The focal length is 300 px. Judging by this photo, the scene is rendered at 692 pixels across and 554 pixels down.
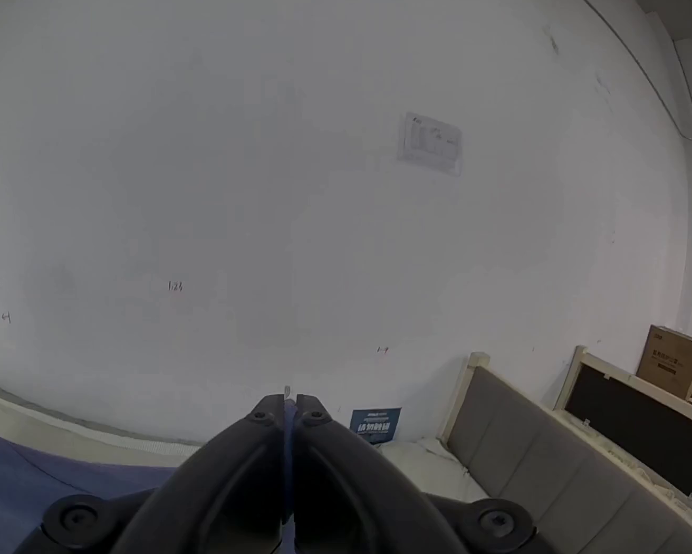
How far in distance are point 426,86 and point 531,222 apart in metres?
0.604

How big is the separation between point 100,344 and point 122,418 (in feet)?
0.851

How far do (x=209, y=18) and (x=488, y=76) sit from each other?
921mm

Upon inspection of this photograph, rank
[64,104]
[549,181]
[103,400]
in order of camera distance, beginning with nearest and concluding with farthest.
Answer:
1. [64,104]
2. [103,400]
3. [549,181]

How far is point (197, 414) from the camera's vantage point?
759 mm

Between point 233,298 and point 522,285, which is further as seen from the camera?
point 522,285

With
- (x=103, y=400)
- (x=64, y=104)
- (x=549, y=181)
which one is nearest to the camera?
(x=64, y=104)

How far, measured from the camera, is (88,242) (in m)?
0.600

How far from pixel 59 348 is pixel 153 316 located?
0.373m

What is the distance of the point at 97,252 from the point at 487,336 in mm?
1265

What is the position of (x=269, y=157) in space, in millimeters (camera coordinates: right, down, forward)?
(-188, -306, 705)

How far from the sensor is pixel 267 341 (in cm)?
78.5

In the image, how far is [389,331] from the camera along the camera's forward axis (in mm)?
881

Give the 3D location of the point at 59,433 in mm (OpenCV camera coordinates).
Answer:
(-769, 454, 486)

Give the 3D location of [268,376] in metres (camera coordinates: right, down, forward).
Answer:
(-0.215, 0.285, 0.802)

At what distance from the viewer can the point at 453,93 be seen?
812 mm

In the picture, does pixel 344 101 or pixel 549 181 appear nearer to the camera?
pixel 344 101

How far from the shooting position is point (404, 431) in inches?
38.22

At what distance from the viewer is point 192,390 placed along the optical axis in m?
0.745

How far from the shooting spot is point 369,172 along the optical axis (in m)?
0.784

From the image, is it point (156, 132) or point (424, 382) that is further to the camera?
point (424, 382)

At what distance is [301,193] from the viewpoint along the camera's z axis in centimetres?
74.4

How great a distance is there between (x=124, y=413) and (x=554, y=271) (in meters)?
1.645
